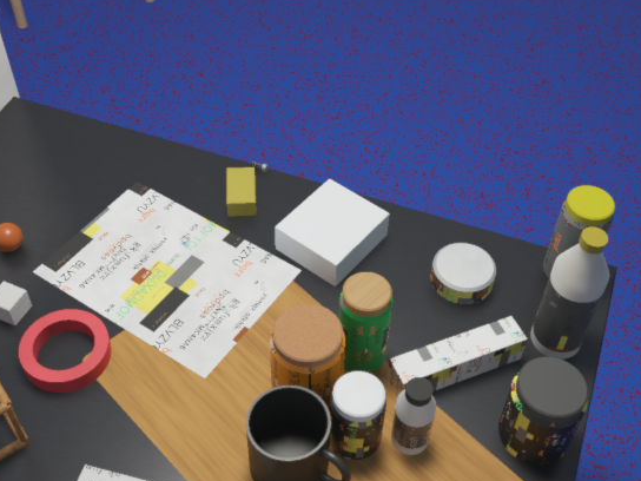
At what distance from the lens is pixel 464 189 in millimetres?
2201

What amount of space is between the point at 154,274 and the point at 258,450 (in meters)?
0.36

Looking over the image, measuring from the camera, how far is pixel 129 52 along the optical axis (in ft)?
8.29

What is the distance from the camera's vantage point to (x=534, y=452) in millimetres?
1013

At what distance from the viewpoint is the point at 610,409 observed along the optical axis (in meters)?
1.80

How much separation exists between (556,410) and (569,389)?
0.03 meters

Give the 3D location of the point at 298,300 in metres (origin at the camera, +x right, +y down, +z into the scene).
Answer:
(-0.029, 0.080, 1.190)

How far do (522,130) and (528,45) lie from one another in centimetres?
37.7

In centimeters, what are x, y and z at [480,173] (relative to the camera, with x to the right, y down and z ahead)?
(40.3, -16.8, 223.8)

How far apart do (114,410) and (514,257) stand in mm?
578

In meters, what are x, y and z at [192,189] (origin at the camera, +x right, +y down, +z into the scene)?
(-0.190, -0.076, 1.321)

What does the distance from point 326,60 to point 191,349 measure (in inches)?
60.78

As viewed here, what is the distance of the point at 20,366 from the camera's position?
1115 millimetres

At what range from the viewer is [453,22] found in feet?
8.71

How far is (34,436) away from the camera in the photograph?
1.05 m

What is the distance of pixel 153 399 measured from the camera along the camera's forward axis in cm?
108.7

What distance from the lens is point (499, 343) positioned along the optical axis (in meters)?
1.09
